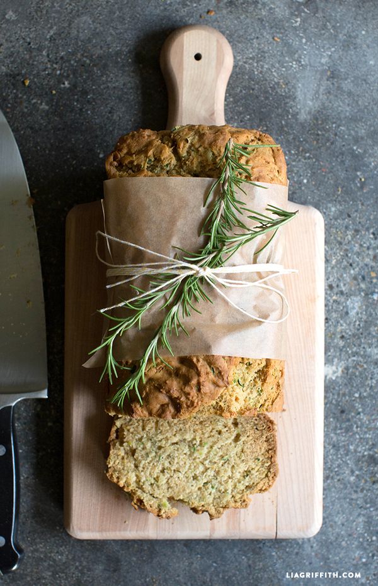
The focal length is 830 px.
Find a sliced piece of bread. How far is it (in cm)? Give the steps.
Position in the image: (193, 462)
Opposite edges: (108, 463), (276, 459)
Size in the image = √((276 - 108)² + (463 - 459)²) = 168 px
True size ≈ 11.5 cm
Depth = focal length × true size / size in the image = 830 × 11.5 / 168 = 56.8 cm
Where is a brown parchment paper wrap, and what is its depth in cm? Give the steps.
Position in the image: (181, 228)
Opposite edges: (122, 179), (277, 358)
Size in the image = √((277 - 122)² + (358 - 179)²) = 237 px
True size ≈ 14.7 cm
Depth = focal length × true size / size in the image = 830 × 14.7 / 237 = 51.5 cm
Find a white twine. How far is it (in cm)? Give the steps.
Position in the image: (192, 270)
Opposite edges: (99, 260), (286, 298)
Size in the image = √((286 - 99)² + (298 - 260)²) = 191 px
True size ≈ 11.7 cm
Depth = focal length × true size / size in the image = 830 × 11.7 / 191 = 50.8 cm
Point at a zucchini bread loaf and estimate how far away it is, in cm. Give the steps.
Position in the image: (199, 371)
Opposite edges: (191, 124), (209, 414)
Size in the image = √((209 - 191)² + (414 - 124)²) = 291 px
True size ≈ 18.4 cm
Depth = focal length × true size / size in the image = 830 × 18.4 / 291 = 52.5 cm
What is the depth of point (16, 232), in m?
0.596
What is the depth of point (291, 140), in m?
0.644
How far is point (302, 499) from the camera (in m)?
0.599
